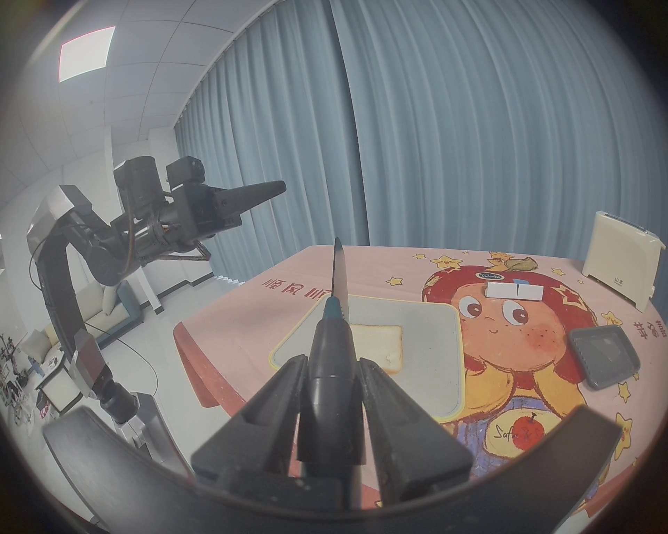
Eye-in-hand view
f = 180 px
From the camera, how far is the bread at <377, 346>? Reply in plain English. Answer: Relative to the camera, the bread at <377, 346> sits at a depth of 23.1 centimeters.
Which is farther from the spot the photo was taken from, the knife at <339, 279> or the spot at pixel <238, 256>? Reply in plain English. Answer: As for the knife at <339, 279> and the spot at pixel <238, 256>, the farther away is the spot at pixel <238, 256>.
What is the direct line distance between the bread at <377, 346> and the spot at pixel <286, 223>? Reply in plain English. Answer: The estimated distance from the spot at pixel <286, 223> to the bread at <377, 346> is 144.0 centimeters.
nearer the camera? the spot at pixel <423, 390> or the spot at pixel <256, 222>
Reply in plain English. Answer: When the spot at pixel <423, 390> and the spot at pixel <256, 222> are compared by distance to the camera, the closer is the spot at pixel <423, 390>.
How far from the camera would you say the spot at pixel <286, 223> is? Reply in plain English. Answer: In camera coordinates, the spot at pixel <286, 223> has a depth of 150.4 centimeters.
